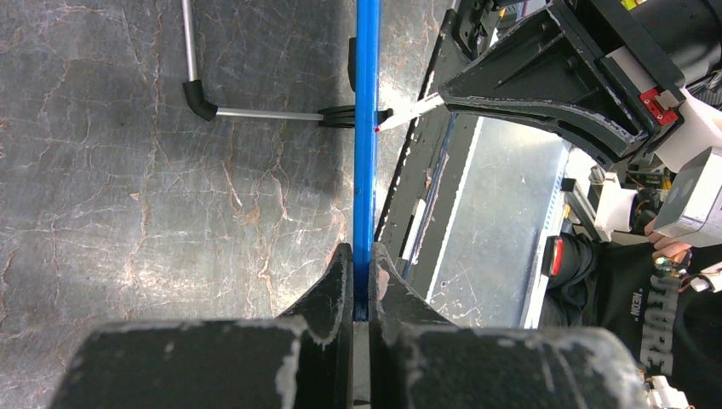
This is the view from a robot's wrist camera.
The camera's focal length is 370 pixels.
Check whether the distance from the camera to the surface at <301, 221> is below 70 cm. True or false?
True
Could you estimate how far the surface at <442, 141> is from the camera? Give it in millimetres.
Roughly 430 mm
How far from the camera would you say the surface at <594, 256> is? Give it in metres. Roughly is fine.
Roughly 1.03 m
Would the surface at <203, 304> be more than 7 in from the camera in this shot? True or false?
True
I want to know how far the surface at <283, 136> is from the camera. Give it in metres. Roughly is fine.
Roughly 0.28 m
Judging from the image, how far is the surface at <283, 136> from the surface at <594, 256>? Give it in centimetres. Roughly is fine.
Roughly 105 cm
